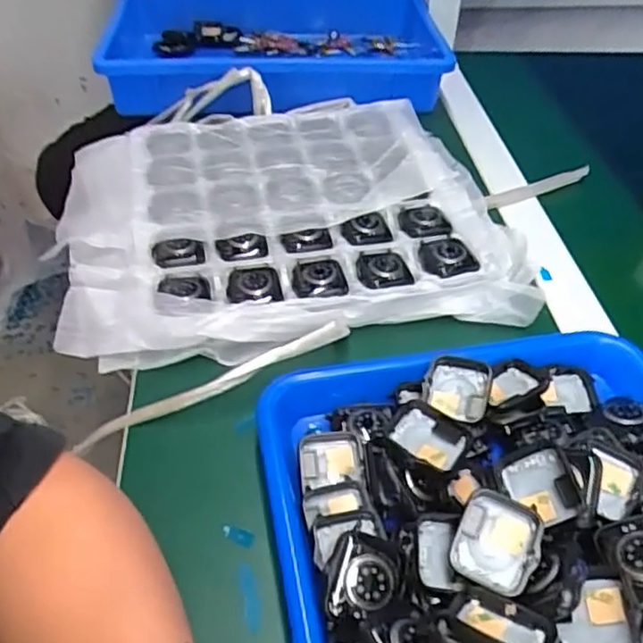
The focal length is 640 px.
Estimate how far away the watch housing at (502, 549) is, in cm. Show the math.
Opposite edges: (517, 501), (478, 585)
Actual size ≈ 4.4 cm
Size in pixels = √((517 − 478)² + (585 − 501)²) = 93 px
Distance from the camera = focal length × actual size / size in pixels = 640 × 4.4 / 93 = 30.3 cm
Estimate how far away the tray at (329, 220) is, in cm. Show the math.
Opposite edges: (55, 334), (533, 272)
Actual size ≈ 41.9 cm
Size in pixels = √((533 − 55)² + (334 − 272)²) = 482 px
Distance from the camera = focal length × actual size / size in pixels = 640 × 41.9 / 482 = 55.6 cm
